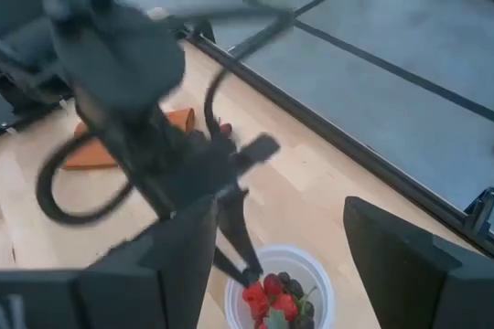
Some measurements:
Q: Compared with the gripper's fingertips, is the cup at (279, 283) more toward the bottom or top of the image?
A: The cup at (279, 283) is closer to the bottom edge than the gripper's fingertips.
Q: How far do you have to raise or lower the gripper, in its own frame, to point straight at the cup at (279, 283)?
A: Go 18.0 cm down.
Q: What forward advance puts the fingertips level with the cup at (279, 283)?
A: That'd be 15.9 cm.
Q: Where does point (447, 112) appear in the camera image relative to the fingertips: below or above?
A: Point (447, 112) appears above the fingertips in the camera image.
